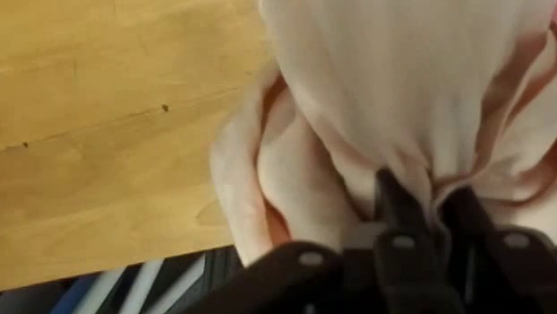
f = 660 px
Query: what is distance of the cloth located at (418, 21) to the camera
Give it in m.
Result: 0.160
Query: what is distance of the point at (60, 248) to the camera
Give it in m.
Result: 0.639
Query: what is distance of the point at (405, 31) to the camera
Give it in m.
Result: 0.161
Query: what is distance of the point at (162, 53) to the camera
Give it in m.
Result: 0.506
